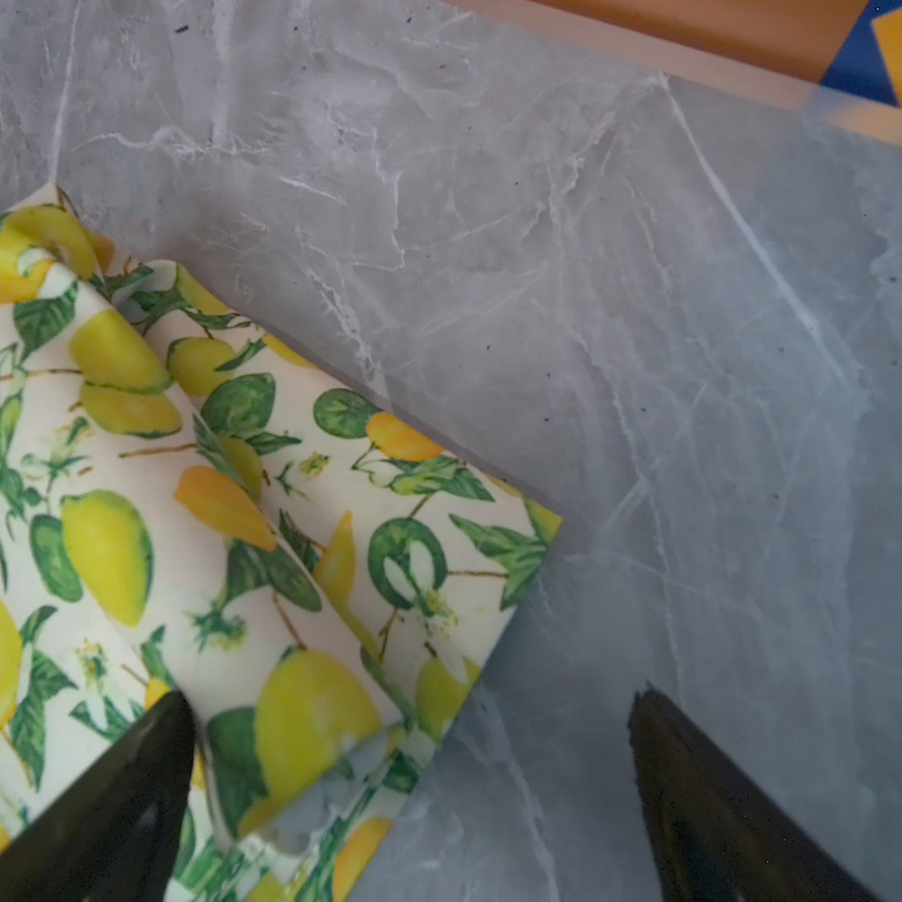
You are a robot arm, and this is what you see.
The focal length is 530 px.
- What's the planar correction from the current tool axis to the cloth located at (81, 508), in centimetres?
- Move 6.5 centimetres to the left and 2.8 centimetres up.
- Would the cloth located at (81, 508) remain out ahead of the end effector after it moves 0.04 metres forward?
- No.
